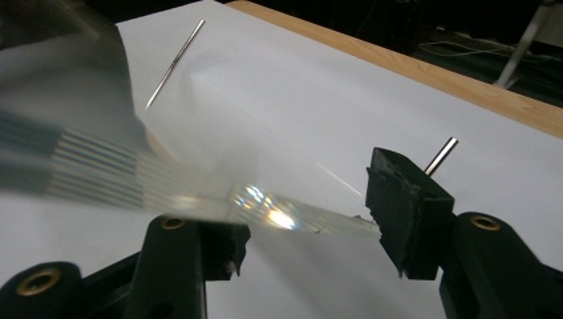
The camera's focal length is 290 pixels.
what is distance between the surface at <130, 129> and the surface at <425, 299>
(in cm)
28.3
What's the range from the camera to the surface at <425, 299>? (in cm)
16.5
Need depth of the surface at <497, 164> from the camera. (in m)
0.238
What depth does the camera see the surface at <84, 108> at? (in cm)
31.3
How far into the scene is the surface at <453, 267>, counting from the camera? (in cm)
6.7
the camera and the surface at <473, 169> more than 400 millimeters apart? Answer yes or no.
No.
